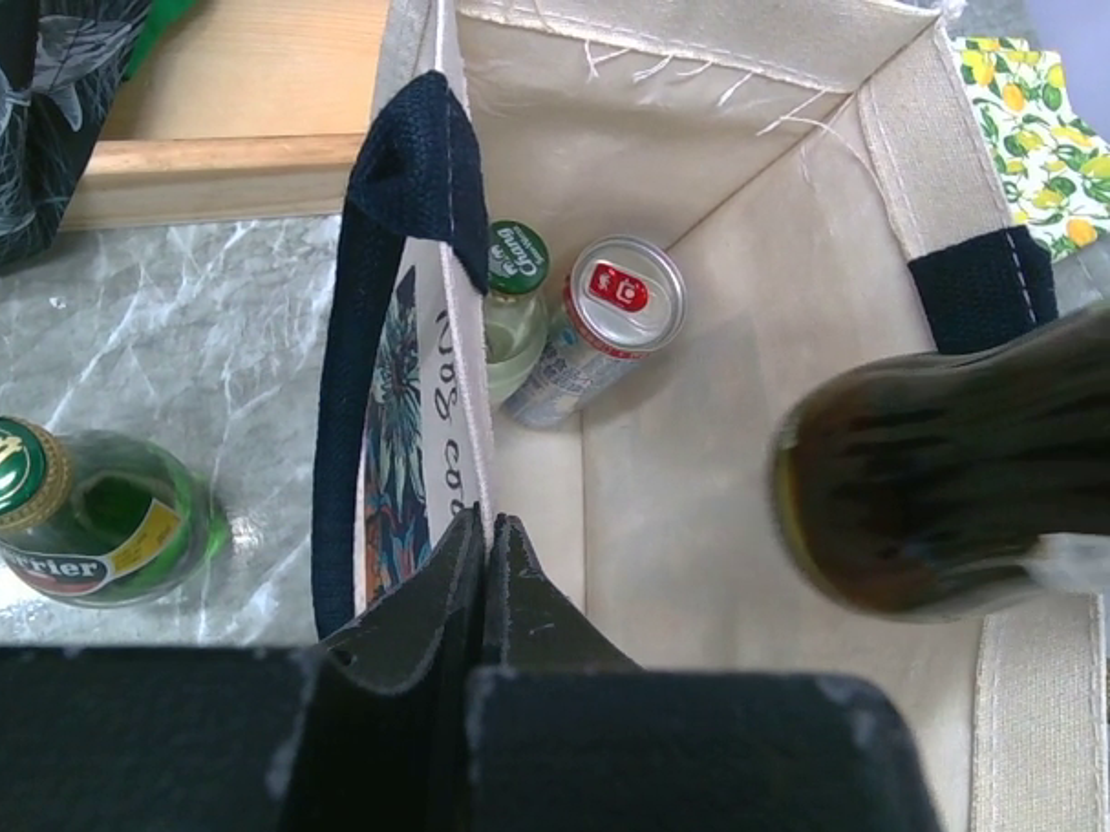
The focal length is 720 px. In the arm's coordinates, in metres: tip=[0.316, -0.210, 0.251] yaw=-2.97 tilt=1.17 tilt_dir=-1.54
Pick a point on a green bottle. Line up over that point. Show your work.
Green bottle: at (96, 516)
Spot straight below the gripper: (369, 592)
Gap right in the image ≈ -0.098 m
Gap up in the image ≈ 0.011 m
Image right, in the arm's axes = (cos(yaw), sin(yaw)) = (cos(-2.97), sin(-2.97)) = (-0.985, -0.171)
Image up, in the arm's axes = (-sin(yaw), cos(yaw)) = (0.171, -0.985)
Move = gap right × image right + gap up × image up = -0.098 × (-0.985, -0.171) + 0.011 × (0.171, -0.985) = (0.098, 0.006) m
New position = tip + move = (0.316, -0.210) + (0.098, 0.006) = (0.414, -0.204) m
Distance to move = √(0.098² + 0.006²) = 0.098 m
Lined up already (within 0.02 m)? 0.098 ≥ 0.02, so no
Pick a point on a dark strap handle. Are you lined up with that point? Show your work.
Dark strap handle: at (417, 187)
Spot straight below the gripper: (369, 592)
Gap right in the image ≈ -0.023 m (measured parallel to the ground, though from here the point appears right of the landing spot)
Gap up in the image ≈ 0.062 m
Image right, in the arm's axes = (cos(yaw), sin(yaw)) = (cos(-2.97), sin(-2.97)) = (-0.985, -0.171)
Image up, in the arm's axes = (-sin(yaw), cos(yaw)) = (0.171, -0.985)
Move = gap right × image right + gap up × image up = -0.023 × (-0.985, -0.171) + 0.062 × (0.171, -0.985) = (0.033, -0.057) m
New position = tip + move = (0.316, -0.210) + (0.033, -0.057) = (0.349, -0.267) m
Distance to move = √(0.033² + (-0.057)²) = 0.066 m
Lined up (within 0.02 m)? 0.066 ≥ 0.02, so no
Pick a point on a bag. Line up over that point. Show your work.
Bag: at (790, 145)
Spot straight below the gripper: (369, 592)
Gap right in the image ≈ 0.103 m
Gap up in the image ≈ 0.134 m
Image right, in the arm's axes = (cos(yaw), sin(yaw)) = (cos(-2.97), sin(-2.97)) = (-0.985, -0.171)
Image up, in the arm's axes = (-sin(yaw), cos(yaw)) = (0.171, -0.985)
Move = gap right × image right + gap up × image up = 0.103 × (-0.985, -0.171) + 0.134 × (0.171, -0.985) = (-0.079, -0.150) m
New position = tip + move = (0.316, -0.210) + (-0.079, -0.150) = (0.237, -0.360) m
Distance to move = √((-0.079)² + (-0.150)²) = 0.170 m
Lined up already (within 0.02 m)? 0.170 ≥ 0.02, so no
